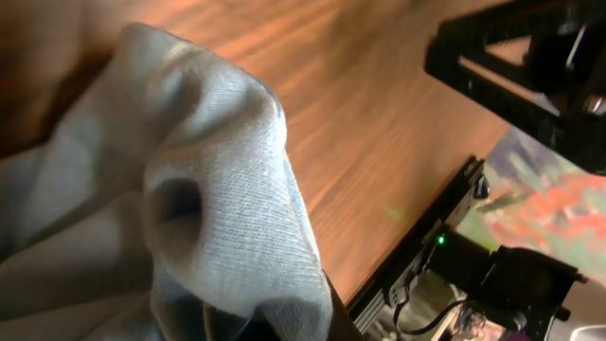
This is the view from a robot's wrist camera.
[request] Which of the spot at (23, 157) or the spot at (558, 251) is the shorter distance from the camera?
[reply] the spot at (23, 157)
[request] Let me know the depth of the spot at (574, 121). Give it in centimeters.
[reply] 11.2 centimetres
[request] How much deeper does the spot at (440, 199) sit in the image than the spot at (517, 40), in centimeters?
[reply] 31.2 centimetres
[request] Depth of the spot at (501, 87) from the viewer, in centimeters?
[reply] 12.3 centimetres
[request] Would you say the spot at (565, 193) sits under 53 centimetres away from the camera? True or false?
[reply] false
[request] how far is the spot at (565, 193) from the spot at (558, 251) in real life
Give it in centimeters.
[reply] 27.7 centimetres
